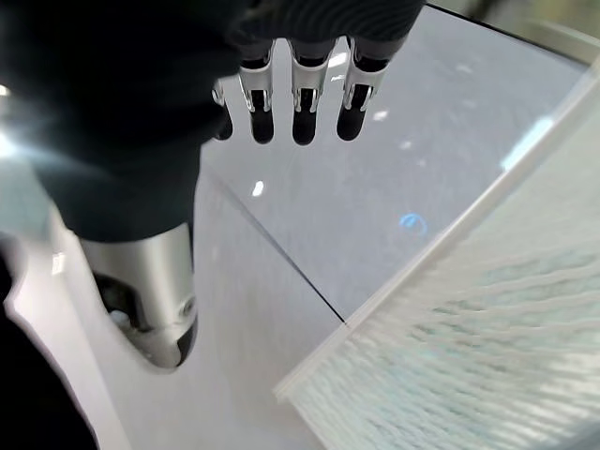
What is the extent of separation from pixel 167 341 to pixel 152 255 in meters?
0.034

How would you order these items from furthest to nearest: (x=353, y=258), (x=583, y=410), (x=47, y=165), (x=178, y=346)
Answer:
(x=353, y=258), (x=583, y=410), (x=178, y=346), (x=47, y=165)

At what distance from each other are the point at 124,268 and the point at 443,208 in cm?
63.1

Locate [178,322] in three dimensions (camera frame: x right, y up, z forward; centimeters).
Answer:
(-3.2, -2.5, 8.9)

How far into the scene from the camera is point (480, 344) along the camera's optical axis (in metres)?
0.250

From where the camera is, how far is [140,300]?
0.260 ft

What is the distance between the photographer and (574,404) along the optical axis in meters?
0.193

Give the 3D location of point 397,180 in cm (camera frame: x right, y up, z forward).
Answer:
(24.4, 12.6, 63.9)

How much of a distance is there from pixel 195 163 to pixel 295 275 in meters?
0.597

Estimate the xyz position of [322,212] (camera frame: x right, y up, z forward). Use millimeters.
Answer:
(87, 61, 681)

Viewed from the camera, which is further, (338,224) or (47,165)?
(338,224)

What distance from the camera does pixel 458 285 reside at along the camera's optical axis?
0.873 feet

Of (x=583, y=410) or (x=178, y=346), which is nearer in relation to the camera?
(x=178, y=346)

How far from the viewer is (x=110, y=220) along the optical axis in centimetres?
6.1

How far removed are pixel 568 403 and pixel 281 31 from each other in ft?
0.934

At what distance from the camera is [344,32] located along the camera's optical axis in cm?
7.2

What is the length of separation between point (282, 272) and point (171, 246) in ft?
1.949

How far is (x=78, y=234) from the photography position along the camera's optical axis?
0.067m

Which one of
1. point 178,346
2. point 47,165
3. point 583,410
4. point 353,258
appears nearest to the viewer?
point 47,165

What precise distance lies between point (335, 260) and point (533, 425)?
0.449 metres

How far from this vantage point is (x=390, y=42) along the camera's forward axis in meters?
0.082

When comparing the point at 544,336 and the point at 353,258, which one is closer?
the point at 544,336

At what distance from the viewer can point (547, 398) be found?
21.3cm
